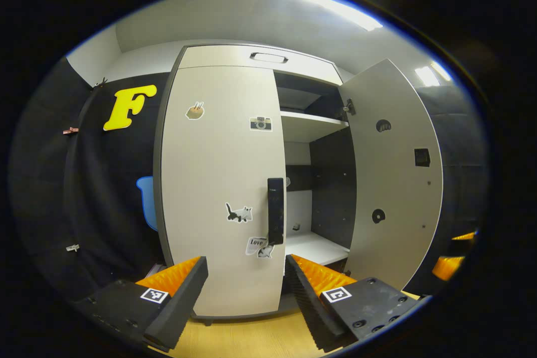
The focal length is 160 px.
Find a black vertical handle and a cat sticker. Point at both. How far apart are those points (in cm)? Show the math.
Black vertical handle: pixel (276, 182), depth ≈ 28.8 cm
Cat sticker: pixel (240, 216), depth ≈ 31.6 cm
Difference across the image ≈ 10.3 cm
Depth difference = 31.6 - 28.8 = 2.8 cm
Total distance = √(difference across the image² + depth difference²) = √(10.3² + 2.8²) = 10.7 cm
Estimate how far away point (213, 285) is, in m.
0.310
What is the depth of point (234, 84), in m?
0.319
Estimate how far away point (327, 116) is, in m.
0.483
